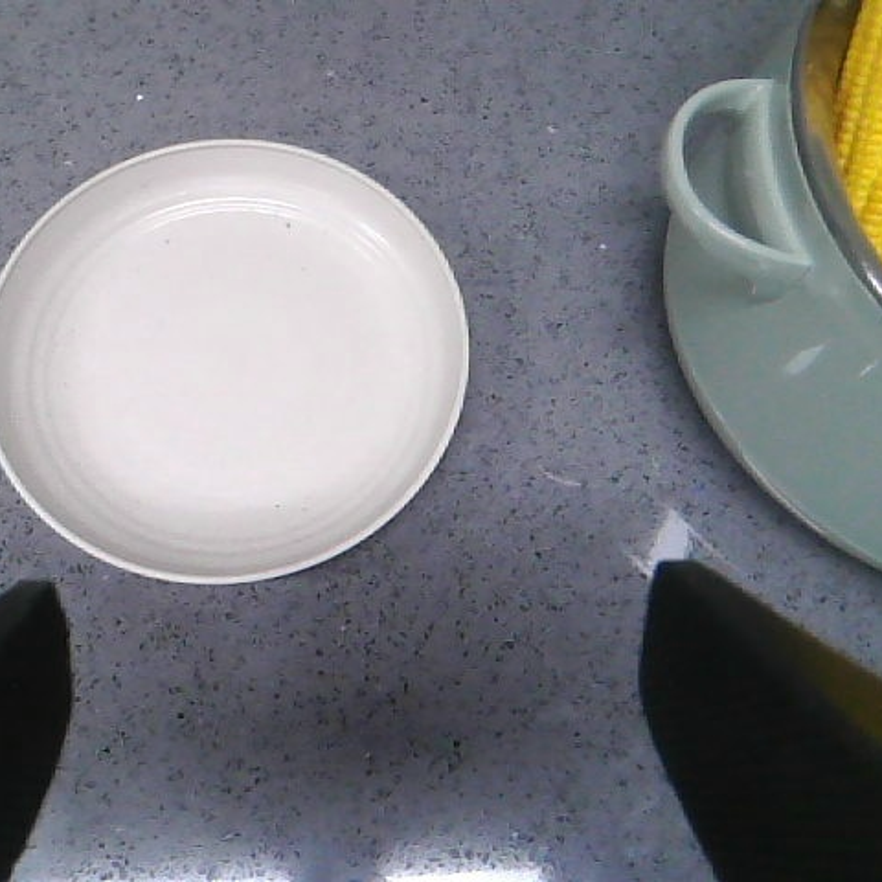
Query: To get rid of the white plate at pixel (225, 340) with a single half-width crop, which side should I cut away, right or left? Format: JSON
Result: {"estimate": "left"}
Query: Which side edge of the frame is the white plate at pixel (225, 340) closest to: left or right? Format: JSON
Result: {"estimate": "left"}
